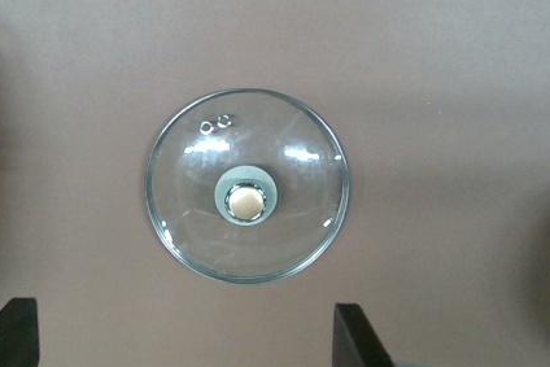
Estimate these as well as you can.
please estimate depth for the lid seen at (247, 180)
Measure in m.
The camera is 0.552 m from the lid seen at (247, 180).
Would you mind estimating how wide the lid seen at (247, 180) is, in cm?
24.4 cm or so.
